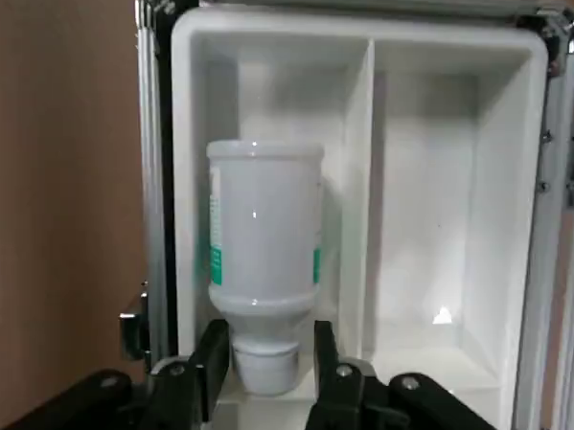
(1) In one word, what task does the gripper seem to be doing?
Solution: Grasping
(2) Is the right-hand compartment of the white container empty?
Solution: Yes, the right-hand compartment is empty.
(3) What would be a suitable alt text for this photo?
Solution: A black gripper reaches toward an upside-down white bottle in a divided white container.
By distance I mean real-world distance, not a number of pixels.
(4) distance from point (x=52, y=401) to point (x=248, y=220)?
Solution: 7.3 cm
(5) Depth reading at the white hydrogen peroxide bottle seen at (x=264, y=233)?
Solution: 12.5 cm
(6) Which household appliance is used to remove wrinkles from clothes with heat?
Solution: A clothes iron
